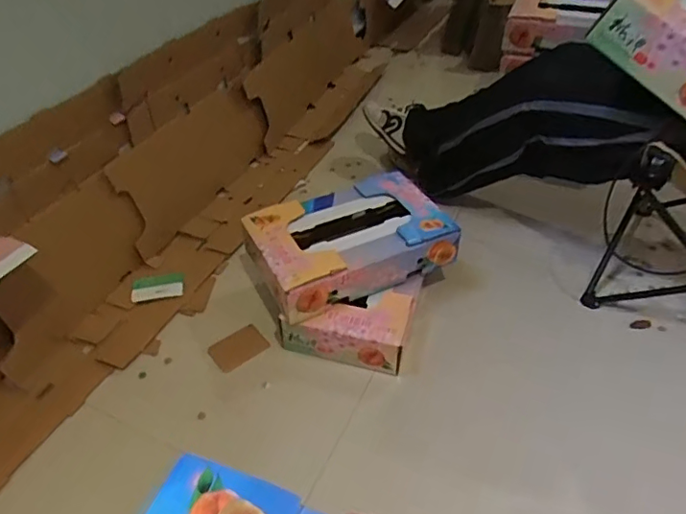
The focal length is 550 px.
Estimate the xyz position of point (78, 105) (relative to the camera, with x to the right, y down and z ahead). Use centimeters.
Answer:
(-53.3, -30.4, 110.4)

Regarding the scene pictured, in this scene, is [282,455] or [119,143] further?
[119,143]

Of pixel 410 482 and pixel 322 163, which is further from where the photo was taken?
pixel 322 163

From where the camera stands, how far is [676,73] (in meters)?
0.871

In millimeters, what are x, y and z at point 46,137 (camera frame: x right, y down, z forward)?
(-578, -233, 1070)

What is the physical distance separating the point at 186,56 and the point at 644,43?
96.3 centimetres

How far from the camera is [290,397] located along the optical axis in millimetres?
1079

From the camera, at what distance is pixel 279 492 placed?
38.7cm

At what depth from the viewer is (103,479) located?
0.942 meters

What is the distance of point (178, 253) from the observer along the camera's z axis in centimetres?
132.6

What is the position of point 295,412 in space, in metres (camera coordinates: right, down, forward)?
(-0.091, 0.302, 1.062)

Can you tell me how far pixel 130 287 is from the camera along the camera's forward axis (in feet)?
4.139

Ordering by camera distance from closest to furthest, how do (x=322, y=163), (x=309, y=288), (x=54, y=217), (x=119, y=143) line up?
(x=309, y=288), (x=54, y=217), (x=119, y=143), (x=322, y=163)

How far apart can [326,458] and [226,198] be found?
77.4 cm

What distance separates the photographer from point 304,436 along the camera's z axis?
104.3 cm

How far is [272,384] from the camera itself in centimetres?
108.9

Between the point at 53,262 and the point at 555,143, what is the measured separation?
107.7 centimetres

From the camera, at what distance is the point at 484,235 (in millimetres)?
1404

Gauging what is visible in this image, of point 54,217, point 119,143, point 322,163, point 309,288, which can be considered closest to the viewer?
point 309,288

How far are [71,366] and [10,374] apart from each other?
109 mm

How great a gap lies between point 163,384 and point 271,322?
0.254m

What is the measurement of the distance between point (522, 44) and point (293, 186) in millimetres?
778

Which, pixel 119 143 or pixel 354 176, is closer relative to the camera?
pixel 119 143
